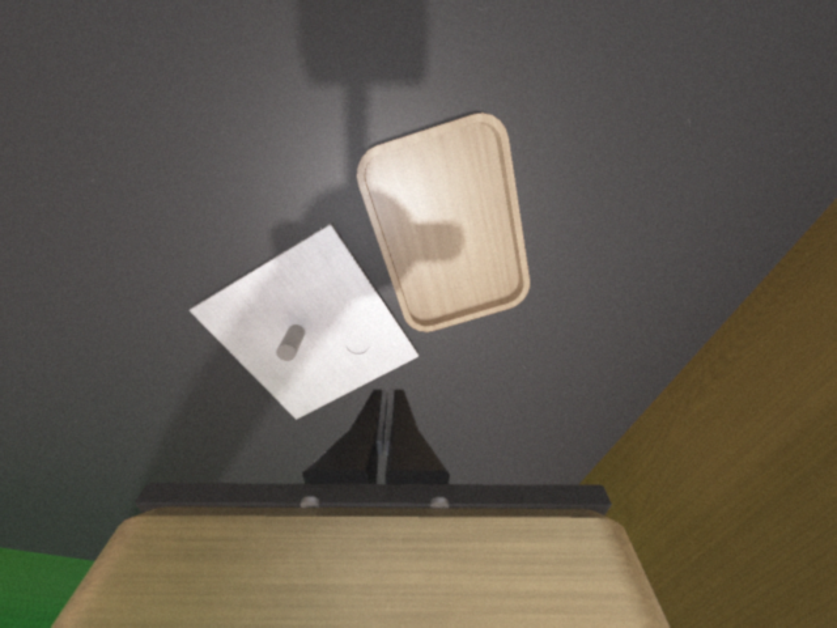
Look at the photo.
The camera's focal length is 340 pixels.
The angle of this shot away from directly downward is 26 deg.
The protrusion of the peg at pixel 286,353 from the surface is 34 mm.
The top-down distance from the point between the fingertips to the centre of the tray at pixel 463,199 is 56 mm.
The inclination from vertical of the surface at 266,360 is 90 deg.
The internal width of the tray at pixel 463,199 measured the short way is 99 mm.
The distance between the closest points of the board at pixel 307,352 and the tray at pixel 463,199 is 10 mm.
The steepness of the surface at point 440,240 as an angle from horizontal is 0 deg.
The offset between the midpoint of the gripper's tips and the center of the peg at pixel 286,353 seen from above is 97 mm.
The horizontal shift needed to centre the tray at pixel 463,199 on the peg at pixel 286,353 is 153 mm.
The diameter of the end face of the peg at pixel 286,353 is 15 mm.
